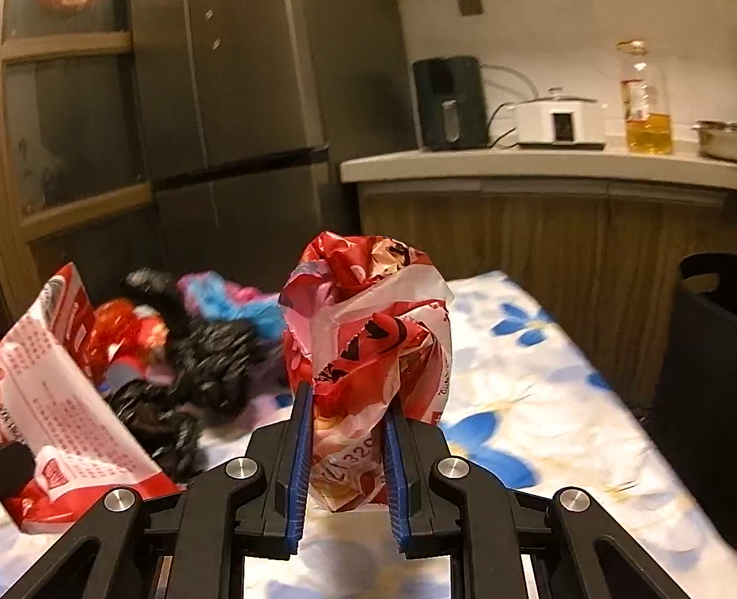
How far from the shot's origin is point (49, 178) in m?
0.926

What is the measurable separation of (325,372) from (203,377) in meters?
0.191

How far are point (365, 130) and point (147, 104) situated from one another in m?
0.734

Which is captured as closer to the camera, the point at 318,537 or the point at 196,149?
the point at 318,537

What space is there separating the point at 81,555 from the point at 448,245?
942 mm

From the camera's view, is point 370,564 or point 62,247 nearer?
point 370,564

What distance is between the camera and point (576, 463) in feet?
0.717

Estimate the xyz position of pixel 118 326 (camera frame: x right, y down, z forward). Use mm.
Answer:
(-210, 23, 291)

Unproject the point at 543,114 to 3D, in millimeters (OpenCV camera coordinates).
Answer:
(466, -482, 902)

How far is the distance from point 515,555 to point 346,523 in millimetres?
173

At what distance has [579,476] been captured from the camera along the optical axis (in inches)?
8.15

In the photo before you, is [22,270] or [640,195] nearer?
[640,195]

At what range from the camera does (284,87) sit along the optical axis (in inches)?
32.40

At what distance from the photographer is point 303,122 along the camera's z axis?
840 millimetres

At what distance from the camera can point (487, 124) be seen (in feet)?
3.654

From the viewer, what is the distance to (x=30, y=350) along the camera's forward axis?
0.125 m

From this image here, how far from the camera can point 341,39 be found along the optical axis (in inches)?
35.90
